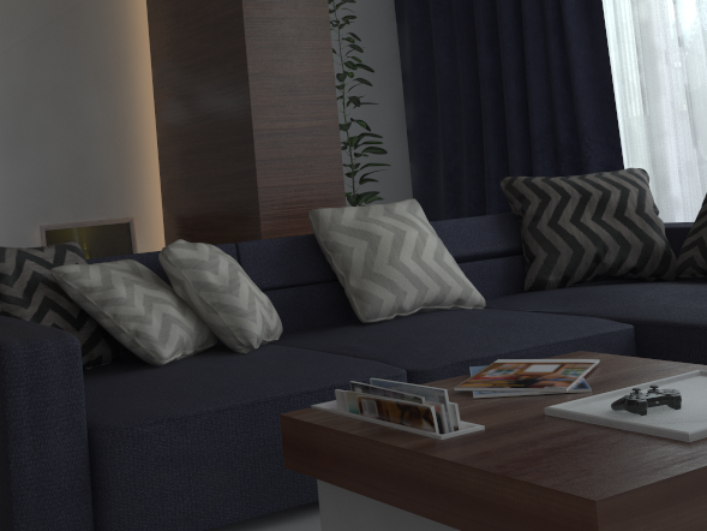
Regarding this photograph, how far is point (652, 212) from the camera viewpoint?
4.08 meters

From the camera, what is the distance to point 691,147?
15.8 ft

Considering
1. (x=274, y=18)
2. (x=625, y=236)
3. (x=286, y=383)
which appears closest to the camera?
(x=286, y=383)

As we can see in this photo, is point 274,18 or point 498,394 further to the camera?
point 274,18

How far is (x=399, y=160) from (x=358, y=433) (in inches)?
179

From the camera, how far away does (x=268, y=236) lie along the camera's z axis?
4.65m

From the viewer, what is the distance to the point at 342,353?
9.93ft

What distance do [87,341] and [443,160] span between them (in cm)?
344

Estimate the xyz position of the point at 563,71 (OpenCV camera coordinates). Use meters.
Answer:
(1.05, -0.97, 5.29)

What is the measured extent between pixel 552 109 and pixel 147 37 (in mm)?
2161

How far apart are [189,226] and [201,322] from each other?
221 cm

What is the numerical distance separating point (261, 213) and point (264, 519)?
7.22ft

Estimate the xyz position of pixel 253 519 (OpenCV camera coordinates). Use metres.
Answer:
(-0.24, 0.59, 2.60)

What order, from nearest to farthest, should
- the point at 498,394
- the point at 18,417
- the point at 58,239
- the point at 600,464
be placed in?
the point at 600,464, the point at 498,394, the point at 18,417, the point at 58,239

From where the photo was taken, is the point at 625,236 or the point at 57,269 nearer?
the point at 57,269

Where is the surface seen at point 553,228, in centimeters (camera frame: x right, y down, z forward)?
(75, -14, 404)

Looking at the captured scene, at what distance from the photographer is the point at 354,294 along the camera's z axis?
344 cm

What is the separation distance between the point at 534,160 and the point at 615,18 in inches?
32.5

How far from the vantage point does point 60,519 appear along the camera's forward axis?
7.48 feet

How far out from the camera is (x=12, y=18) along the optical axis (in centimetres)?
513

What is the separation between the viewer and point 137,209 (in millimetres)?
5533

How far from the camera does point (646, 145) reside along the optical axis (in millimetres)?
5040

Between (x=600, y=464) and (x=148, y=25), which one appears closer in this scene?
(x=600, y=464)
